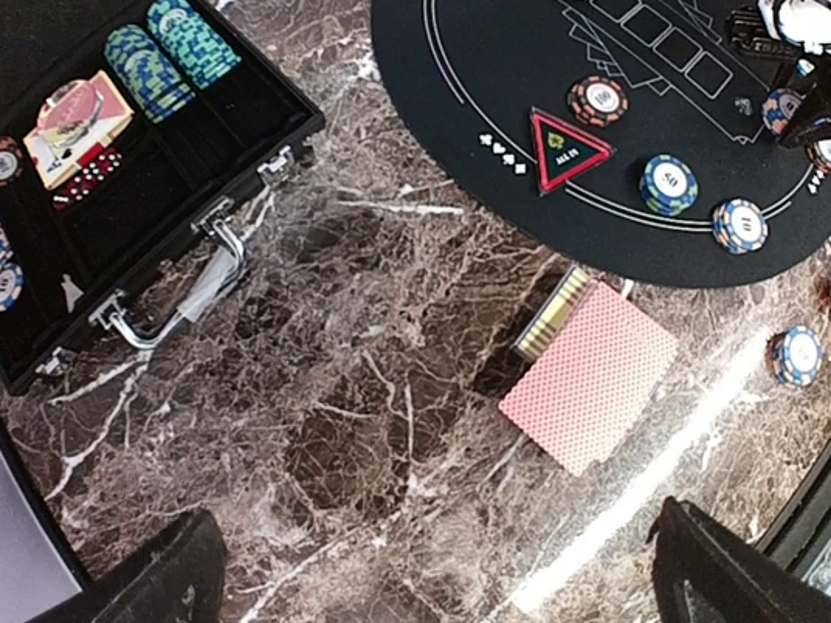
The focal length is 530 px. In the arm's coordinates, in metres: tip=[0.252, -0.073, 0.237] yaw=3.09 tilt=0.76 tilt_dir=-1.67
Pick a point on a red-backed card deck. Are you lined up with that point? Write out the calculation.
Red-backed card deck: at (583, 395)
Spot straight below the gripper: (420, 474)
Error right in the picture ~ 0.092 m
Error up in the picture ~ 0.043 m
Picture right, in the arm's axes = (cos(yaw), sin(yaw)) = (cos(3.09), sin(3.09)) = (-0.999, 0.052)
Picture up, in the arm's axes = (-sin(yaw), cos(yaw)) = (-0.052, -0.999)
Move = error right * picture right + error up * picture up = 0.092 * (-0.999, 0.052) + 0.043 * (-0.052, -0.999) = (-0.094, -0.038) m
Target = tip + move = (0.252, -0.073) + (-0.094, -0.038) = (0.158, -0.111) m
Distance to move = sqrt((-0.094)**2 + (-0.038)**2) = 0.101 m
Lined up (within 0.02 m)? 0.101 >= 0.02, so no
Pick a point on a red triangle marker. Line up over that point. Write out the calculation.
Red triangle marker: at (569, 152)
Spot straight below the gripper: (420, 474)
Error right in the picture ~ 0.109 m
Error up in the picture ~ 0.216 m
Picture right, in the arm's axes = (cos(yaw), sin(yaw)) = (cos(3.09), sin(3.09)) = (-0.999, 0.052)
Picture up, in the arm's axes = (-sin(yaw), cos(yaw)) = (-0.052, -0.999)
Move = error right * picture right + error up * picture up = 0.109 * (-0.999, 0.052) + 0.216 * (-0.052, -0.999) = (-0.120, -0.210) m
Target = tip + move = (0.252, -0.073) + (-0.120, -0.210) = (0.132, -0.283) m
Distance to move = sqrt((-0.120)**2 + (-0.210)**2) = 0.242 m
Lined up to begin with (within 0.02 m)? 0.242 >= 0.02, so no
